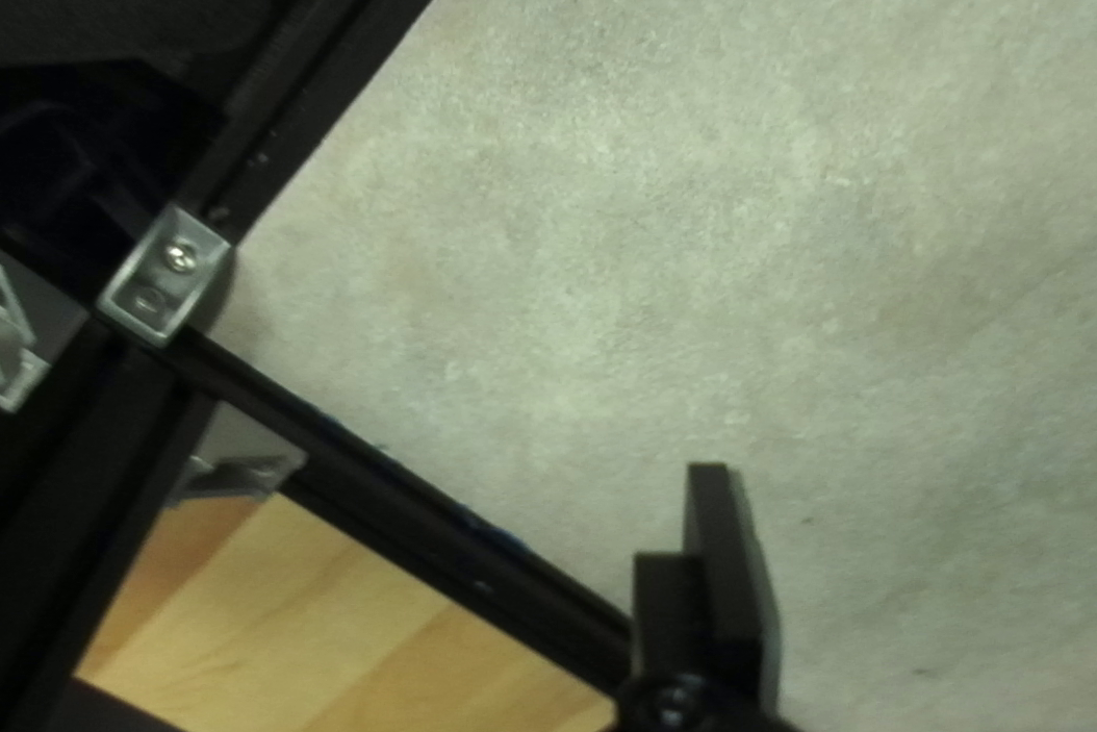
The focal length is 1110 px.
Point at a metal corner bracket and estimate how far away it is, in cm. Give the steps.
Position in the image: (183, 257)
Opposite edges: (129, 332), (208, 226)
Size in the image = √((208 − 129)² + (332 − 226)²) = 132 px
Physical size ≈ 3.5 cm
Distance from the camera = focal length × physical size / size in the image = 1110 × 3.5 / 132 = 29.4 cm
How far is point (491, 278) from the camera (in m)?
0.31
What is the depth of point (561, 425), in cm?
33.7
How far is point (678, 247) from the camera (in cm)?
30.2
